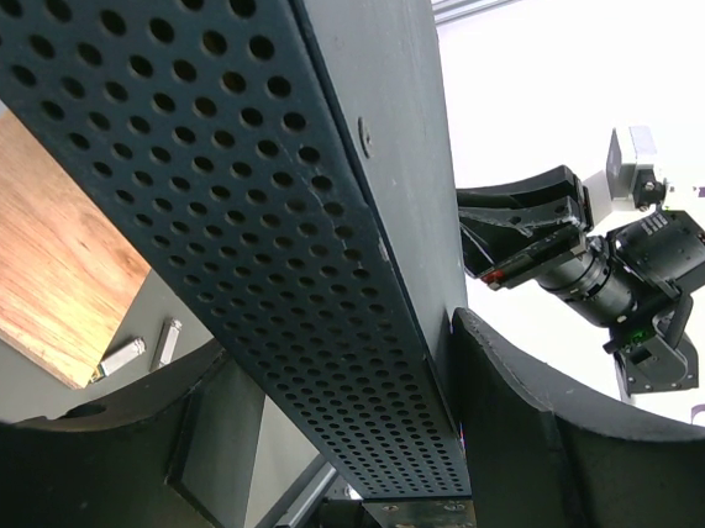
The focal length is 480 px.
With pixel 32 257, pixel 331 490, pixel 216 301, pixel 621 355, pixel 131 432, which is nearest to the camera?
pixel 131 432

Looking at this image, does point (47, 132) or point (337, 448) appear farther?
point (337, 448)

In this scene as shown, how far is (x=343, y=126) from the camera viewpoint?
0.062 m

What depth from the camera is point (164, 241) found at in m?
0.081

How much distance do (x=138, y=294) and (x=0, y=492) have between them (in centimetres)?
43.7

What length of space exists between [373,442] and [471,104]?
2.752 feet

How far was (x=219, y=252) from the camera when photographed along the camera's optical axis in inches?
3.15

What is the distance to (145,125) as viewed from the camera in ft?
0.207

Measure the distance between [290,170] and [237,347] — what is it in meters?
0.049

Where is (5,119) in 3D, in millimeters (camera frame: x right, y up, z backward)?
(-248, 104, -341)

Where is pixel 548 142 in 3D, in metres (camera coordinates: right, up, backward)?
(0.348, 0.216, -0.846)

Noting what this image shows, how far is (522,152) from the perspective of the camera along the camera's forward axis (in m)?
0.857

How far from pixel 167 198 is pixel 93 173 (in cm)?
1.1

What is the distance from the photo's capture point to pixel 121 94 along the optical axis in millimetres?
60

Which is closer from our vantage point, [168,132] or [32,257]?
[168,132]

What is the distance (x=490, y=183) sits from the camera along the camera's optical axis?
87.5 cm

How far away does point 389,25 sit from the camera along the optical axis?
11.9 cm

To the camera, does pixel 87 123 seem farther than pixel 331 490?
No

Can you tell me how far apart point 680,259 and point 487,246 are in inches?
5.95

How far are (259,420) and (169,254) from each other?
66 millimetres

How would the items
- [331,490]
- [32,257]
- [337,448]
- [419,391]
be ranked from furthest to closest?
[331,490] > [32,257] > [337,448] > [419,391]

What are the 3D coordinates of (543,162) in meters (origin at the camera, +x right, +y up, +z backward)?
(0.340, 0.181, -0.850)

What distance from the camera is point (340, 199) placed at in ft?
0.229
